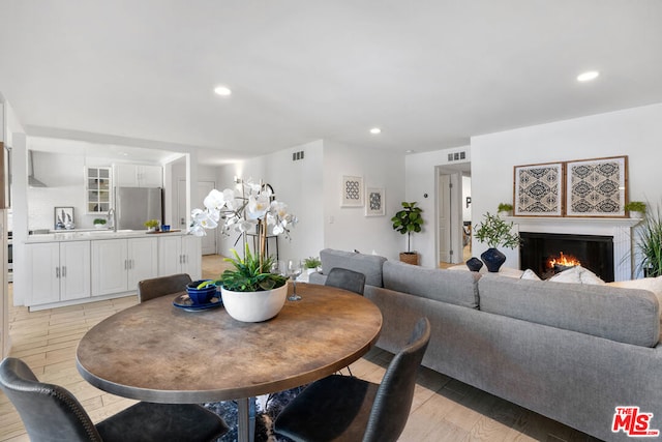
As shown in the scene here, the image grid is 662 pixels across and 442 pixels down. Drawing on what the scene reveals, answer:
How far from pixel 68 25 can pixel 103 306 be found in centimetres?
359

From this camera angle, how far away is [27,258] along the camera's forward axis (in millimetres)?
4062

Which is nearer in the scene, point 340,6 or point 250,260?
point 250,260

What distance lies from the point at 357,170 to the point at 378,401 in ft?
16.9

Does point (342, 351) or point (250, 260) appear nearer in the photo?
point (342, 351)

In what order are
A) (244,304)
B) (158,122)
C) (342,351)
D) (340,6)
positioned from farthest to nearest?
(158,122) → (340,6) → (244,304) → (342,351)

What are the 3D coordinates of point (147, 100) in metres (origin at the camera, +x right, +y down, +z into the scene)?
(-1.94, -1.27, 3.36)

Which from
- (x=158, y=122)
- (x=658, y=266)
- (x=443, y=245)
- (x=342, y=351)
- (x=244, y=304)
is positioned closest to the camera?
(x=342, y=351)

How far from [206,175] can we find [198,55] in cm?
656

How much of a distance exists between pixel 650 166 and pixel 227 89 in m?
4.84

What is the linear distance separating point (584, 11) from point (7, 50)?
12.9ft

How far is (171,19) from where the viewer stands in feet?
6.45

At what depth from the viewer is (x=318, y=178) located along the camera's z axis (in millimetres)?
5457

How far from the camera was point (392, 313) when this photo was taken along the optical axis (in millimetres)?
2459

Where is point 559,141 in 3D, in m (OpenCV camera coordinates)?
(3.13, -1.09, 4.36)

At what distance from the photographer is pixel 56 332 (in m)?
3.36

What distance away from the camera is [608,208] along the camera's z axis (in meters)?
3.98

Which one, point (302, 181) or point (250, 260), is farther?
point (302, 181)

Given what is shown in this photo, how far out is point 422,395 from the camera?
2201 millimetres

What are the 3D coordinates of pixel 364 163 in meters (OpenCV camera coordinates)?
(0.64, -1.10, 6.02)

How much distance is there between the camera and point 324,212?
5.38m

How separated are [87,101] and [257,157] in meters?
3.94

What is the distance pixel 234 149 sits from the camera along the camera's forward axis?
20.2ft
